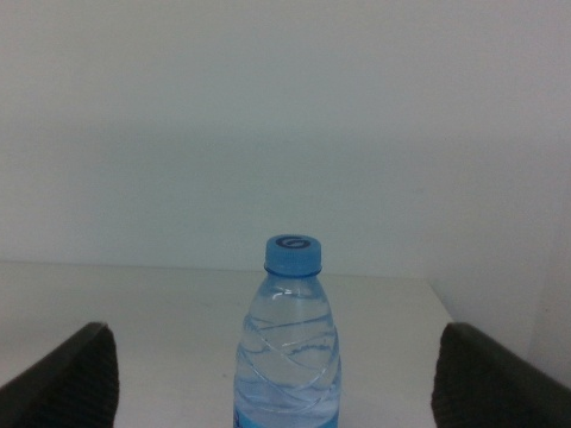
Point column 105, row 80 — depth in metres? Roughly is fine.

approximately 0.57 meters

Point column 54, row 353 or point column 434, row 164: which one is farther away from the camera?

point column 434, row 164

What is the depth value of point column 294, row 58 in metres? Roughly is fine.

approximately 0.57 meters

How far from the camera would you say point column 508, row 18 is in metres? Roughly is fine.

approximately 0.57 meters

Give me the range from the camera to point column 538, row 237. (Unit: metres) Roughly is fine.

approximately 0.65 meters

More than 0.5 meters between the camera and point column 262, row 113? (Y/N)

Y

